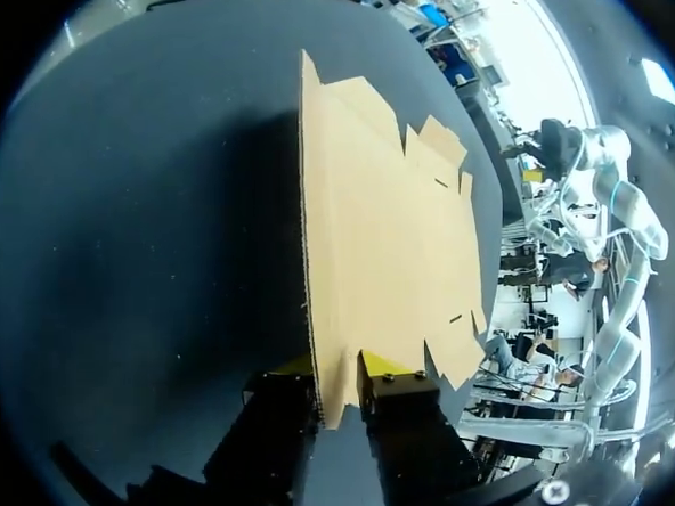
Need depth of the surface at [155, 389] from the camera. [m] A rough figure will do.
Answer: 0.09
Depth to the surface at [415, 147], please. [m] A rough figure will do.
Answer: 0.28
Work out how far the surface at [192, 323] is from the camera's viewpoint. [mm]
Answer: 112
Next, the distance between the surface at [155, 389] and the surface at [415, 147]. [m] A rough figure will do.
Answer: 0.35
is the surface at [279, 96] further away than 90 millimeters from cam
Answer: yep
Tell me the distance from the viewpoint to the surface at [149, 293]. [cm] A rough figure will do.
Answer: 10
